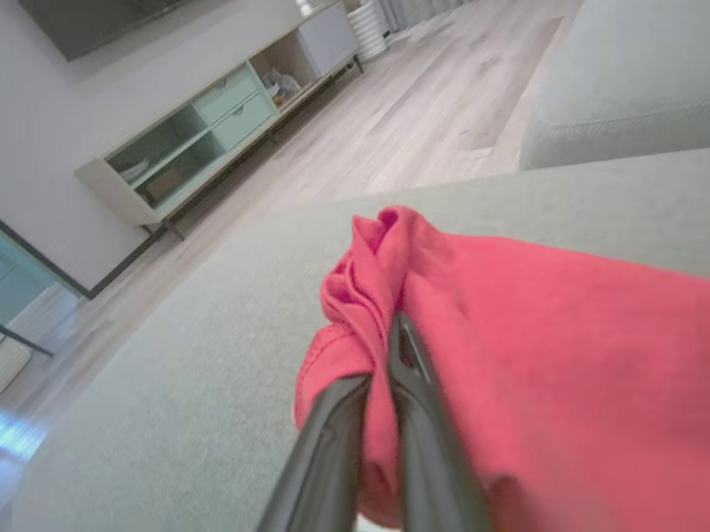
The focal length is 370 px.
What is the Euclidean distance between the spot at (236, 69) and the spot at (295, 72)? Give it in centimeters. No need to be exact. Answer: 60 centimeters.
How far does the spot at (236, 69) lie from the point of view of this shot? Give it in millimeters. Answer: 2053 millimeters.
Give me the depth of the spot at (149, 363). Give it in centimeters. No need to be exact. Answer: 38 centimeters.
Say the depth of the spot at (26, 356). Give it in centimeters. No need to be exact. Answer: 185 centimeters.
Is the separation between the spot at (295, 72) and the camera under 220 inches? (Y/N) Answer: Y.
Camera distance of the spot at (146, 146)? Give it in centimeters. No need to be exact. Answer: 191 centimeters.
